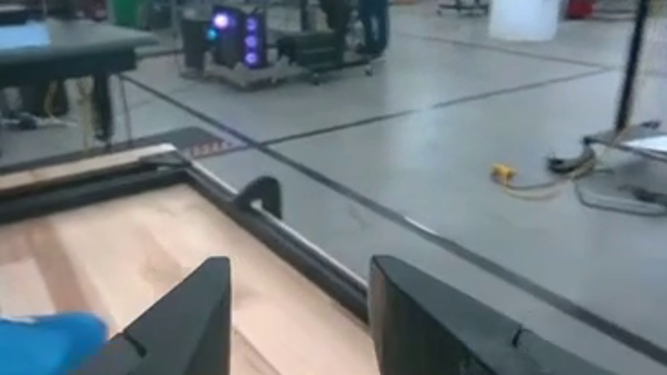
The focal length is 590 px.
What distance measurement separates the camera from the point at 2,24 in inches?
50.82

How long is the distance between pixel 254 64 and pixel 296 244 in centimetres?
454.9

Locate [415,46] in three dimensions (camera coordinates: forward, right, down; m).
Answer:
(6.339, 0.828, -1.464)

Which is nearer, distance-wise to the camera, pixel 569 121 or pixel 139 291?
pixel 139 291

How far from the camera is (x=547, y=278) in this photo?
2.41 meters

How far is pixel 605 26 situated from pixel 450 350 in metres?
7.80

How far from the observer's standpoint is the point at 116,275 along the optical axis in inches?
22.84

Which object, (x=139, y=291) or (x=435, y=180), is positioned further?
(x=435, y=180)

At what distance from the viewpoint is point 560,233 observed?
2.77 m

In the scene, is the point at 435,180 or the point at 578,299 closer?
the point at 578,299

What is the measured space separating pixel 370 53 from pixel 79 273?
5220mm

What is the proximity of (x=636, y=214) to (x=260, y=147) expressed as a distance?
2022 millimetres

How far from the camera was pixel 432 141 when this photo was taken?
3.83 meters

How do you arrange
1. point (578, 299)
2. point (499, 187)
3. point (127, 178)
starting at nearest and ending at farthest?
1. point (127, 178)
2. point (578, 299)
3. point (499, 187)

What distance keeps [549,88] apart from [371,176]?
2.44 meters

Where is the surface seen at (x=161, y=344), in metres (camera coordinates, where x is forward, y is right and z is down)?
(0.069, -0.020, 0.019)

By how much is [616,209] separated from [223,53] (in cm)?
333.5

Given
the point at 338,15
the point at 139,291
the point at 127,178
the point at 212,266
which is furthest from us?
the point at 338,15

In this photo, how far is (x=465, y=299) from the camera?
8.9 centimetres

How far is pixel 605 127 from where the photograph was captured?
4.14 meters

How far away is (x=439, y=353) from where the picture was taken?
0.260 ft

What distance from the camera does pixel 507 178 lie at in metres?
3.32

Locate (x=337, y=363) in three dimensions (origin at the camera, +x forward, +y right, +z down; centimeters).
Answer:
(47.8, 0.1, 13.9)
